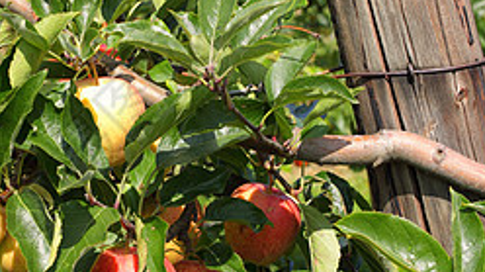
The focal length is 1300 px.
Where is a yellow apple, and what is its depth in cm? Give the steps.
Pixel: (112, 112)
Edge pixels: (102, 79), (122, 163)
Apparent size = √((122 − 102)² + (163 − 79)²) = 86 px
Actual size ≈ 6.4 cm
Distance from the camera = focal length × actual size ÷ apparent size = 1300 × 6.4 ÷ 86 = 96.7 cm
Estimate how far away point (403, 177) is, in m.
1.080
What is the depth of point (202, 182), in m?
1.008
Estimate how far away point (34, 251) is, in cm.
90.4
